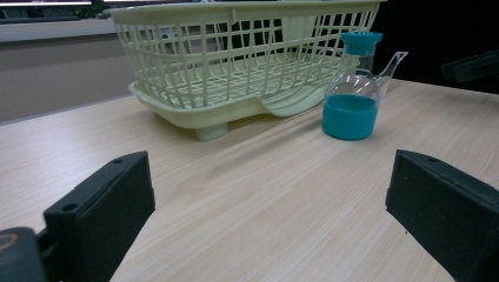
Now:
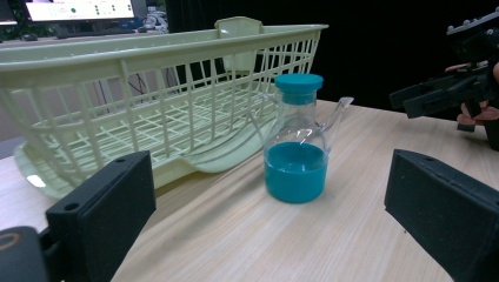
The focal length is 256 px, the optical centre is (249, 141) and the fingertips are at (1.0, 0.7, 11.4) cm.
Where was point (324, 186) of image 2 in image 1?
[373, 129]
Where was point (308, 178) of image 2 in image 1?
[361, 117]
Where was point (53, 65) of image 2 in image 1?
[194, 7]
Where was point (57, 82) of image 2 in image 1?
[191, 21]
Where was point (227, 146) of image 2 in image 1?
[288, 100]
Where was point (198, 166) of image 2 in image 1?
[268, 107]
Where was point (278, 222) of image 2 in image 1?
[333, 150]
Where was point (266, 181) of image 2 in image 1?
[323, 123]
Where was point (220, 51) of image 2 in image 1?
[296, 12]
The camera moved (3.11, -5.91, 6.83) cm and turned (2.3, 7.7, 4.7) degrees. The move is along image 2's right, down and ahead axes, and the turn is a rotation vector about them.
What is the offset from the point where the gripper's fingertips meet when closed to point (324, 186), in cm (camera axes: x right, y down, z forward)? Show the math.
Same point in image 1: (373, 129)
Lens distortion: small
Without the rotation = (373, 129) rotated by (-2.3, -7.7, -4.7) degrees = (332, 131)
Parallax in y = 131 − 186 = -55 px
Pixels from centre = 131 − 141 = -10 px
Depth = (focal length × move down − pixels from centre × move ahead) / parallax = (256 × (-5.91) − (-10) × 6.83) / (-55) = (-1512.96 − (-68.3)) / (-55) = -1444.66 / (-55) = 26.3 cm
Right of the camera = (x − centre x) × depth / focal length = (324 − 249) × 26.3 / 256 = 7.7 cm
Down from the camera = (y − centre y) × depth / focal length = (186 − 141) × 26.3 / 256 = 4.6 cm
Offset = (right, down, depth) − fingertips = (7.7, 4.6, 26.3) − (1.0, 0.7, 11.4) = (6.7, 3.9, 14.9) cm
Between the fingers? no
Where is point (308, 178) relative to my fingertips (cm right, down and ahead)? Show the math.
Same point in image 1: (361, 117)
Lens distortion: small
Without the rotation = (361, 117) rotated by (-2.3, -7.7, -4.7) degrees = (320, 121)
Parallax in y = 121 − 178 = -57 px
Pixels from centre = 121 − 141 = -20 px
Depth = (focal length × move down − pixels from centre × move ahead) / parallax = (256 × (-5.91) − (-20) × 6.83) / (-57) = (-1512.96 − (-136.6)) / (-57) = -1376.36 / (-57) = 24.1 cm
Right of the camera = (x − centre x) × depth / focal length = (308 − 249) × 24.1 / 256 = 5.6 cm
Down from the camera = (y − centre y) × depth / focal length = (178 − 141) × 24.1 / 256 = 3.5 cm
Offset = (right, down, depth) − fingertips = (5.6, 3.5, 24.1) − (1.0, 0.7, 11.4) = (4.6, 2.8, 12.7) cm
Between the fingers? no
